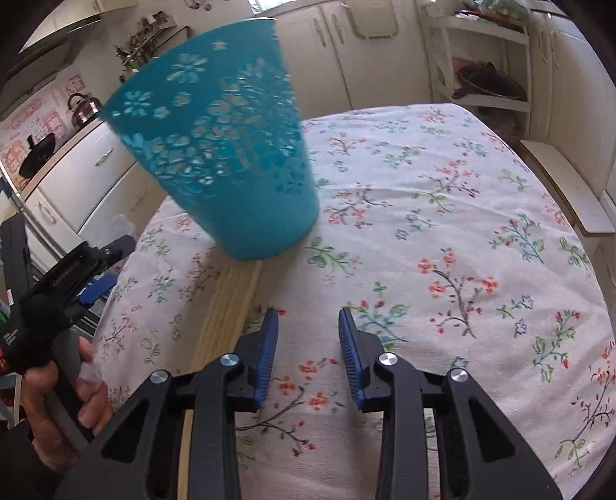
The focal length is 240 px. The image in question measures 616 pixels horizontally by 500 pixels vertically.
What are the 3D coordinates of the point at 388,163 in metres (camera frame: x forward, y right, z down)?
(0.216, 0.080, -0.095)

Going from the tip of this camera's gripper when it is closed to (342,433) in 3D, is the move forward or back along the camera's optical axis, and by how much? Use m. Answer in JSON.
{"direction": "back", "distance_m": 0.036}

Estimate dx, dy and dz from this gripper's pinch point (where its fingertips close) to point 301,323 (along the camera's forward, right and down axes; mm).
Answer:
(13, -5, 4)

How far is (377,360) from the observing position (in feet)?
0.257

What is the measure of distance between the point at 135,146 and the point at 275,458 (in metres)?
0.189

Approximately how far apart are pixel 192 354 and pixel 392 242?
165 mm

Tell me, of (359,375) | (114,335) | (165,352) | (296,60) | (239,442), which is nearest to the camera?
(359,375)

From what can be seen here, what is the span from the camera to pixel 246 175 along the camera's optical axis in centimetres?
12.9

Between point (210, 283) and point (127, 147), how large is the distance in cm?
12.7

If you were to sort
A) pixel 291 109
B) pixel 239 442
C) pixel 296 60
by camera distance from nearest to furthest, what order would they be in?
pixel 239 442 → pixel 291 109 → pixel 296 60

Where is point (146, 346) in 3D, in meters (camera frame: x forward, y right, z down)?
(0.163, -0.143, 0.079)

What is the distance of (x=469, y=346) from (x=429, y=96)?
1048mm

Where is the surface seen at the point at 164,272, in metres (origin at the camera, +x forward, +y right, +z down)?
(0.219, -0.153, 0.016)

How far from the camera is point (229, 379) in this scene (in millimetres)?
72

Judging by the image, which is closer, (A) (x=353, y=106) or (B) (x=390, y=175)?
(B) (x=390, y=175)

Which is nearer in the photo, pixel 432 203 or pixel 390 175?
pixel 432 203

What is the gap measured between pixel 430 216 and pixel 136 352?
27.6 centimetres

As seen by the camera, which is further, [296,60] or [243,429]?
[296,60]

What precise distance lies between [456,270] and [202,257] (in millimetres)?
213

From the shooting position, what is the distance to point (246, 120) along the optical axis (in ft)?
0.351

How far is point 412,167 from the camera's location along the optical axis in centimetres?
20.2

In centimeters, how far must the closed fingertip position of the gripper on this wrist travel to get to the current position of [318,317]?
1.3

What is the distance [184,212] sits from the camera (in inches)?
11.07

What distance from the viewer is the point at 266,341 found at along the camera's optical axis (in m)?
0.096

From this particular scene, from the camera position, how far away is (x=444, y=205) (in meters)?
0.163

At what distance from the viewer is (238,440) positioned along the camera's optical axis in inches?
4.01

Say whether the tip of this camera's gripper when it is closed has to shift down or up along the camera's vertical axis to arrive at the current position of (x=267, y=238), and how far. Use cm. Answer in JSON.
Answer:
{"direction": "up", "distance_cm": 5.1}
